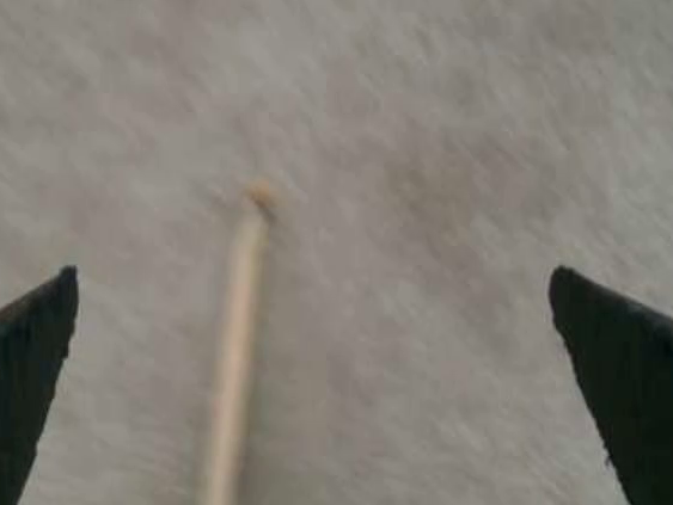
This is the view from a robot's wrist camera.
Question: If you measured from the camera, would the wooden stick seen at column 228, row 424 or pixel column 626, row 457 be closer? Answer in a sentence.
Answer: Between pixel column 626, row 457 and the wooden stick seen at column 228, row 424, the nearer to the camera turns out to be pixel column 626, row 457.

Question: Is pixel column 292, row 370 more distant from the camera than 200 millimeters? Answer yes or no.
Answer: Yes.

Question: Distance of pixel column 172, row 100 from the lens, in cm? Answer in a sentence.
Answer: The camera is separated from pixel column 172, row 100 by 41.8 centimeters.

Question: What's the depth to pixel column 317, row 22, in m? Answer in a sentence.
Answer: From where the picture was taken, pixel column 317, row 22 is about 0.436 meters away.

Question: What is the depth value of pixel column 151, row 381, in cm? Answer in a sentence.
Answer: Relative to the camera, pixel column 151, row 381 sits at a depth of 32.7 centimeters.

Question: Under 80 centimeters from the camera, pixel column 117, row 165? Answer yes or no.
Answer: Yes.

